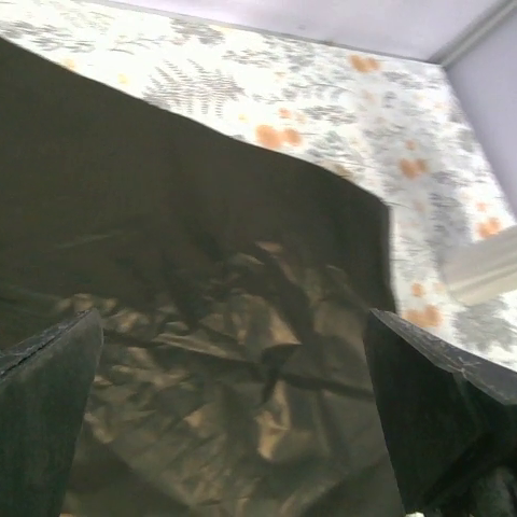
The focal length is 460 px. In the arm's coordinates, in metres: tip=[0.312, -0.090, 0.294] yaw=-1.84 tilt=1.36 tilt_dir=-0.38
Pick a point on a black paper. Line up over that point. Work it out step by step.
Black paper: at (68, 204)
Where the gripper would land: (77, 422)
Error right in the image: about -0.039 m
Error up in the image: about 0.193 m
Image right, in the arm's axes = (cos(yaw), sin(yaw)) = (cos(-1.84), sin(-1.84)) = (-0.266, -0.964)
Image up, in the arm's axes = (-sin(yaw), cos(yaw)) = (0.964, -0.266)
Move = error right * image right + error up * image up = -0.039 * (-0.266, -0.964) + 0.193 * (0.964, -0.266) = (0.196, -0.014) m
Target = tip + move = (0.312, -0.090) + (0.196, -0.014) = (0.508, -0.104) m
Distance to move = sqrt(0.196^2 + (-0.014)^2) = 0.196 m
Already lined up (within 0.02 m)? 0.196 >= 0.02, so no
